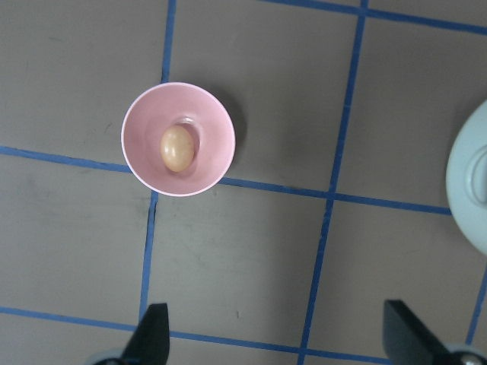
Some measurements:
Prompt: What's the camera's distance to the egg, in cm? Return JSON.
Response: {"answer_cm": 45.1}

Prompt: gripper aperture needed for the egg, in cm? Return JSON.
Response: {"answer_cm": 4.4}

